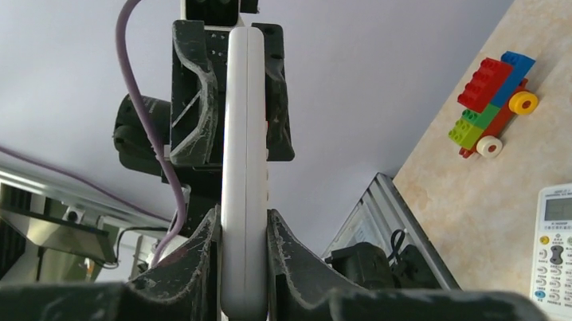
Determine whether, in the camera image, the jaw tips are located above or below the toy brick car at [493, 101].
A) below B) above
A) below
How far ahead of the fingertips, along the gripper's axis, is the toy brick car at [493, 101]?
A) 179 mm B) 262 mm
B) 262 mm
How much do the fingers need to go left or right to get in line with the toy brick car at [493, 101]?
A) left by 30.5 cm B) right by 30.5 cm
B) right by 30.5 cm
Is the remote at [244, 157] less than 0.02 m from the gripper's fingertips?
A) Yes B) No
B) No
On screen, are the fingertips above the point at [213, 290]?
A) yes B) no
A) yes
